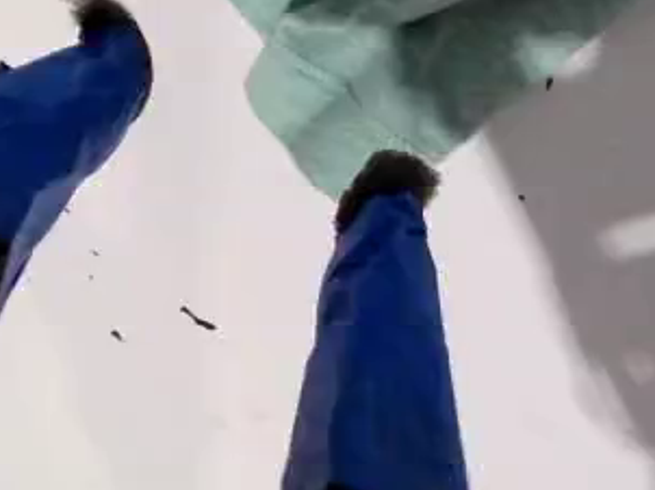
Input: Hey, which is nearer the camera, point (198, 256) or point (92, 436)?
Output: point (198, 256)
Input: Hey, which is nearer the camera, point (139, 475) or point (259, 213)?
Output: point (259, 213)
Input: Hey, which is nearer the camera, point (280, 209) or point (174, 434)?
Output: point (280, 209)
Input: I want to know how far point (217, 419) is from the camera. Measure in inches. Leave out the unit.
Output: 11.7
